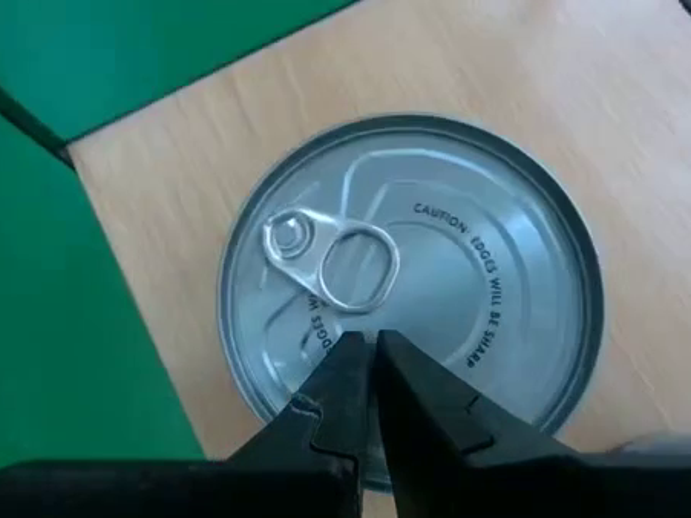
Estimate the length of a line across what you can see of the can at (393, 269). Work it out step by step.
Actual size ≈ 9.2 cm
Edges: (223, 262), (599, 278)
Size in the image = sqrt((599 - 223)^2 + (278 - 262)^2) = 376 px
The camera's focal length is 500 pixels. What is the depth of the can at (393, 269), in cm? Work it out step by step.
Distance from the camera = focal length * actual size / size in the image = 500 * 9.2 / 376 = 12.2 cm
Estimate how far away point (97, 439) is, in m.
0.181
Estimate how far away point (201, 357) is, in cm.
14.0
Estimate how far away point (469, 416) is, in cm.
6.8
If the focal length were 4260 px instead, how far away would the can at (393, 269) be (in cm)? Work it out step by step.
Distance from the camera = focal length * actual size / size in the image = 4260 * 9.2 / 376 = 104.2 cm
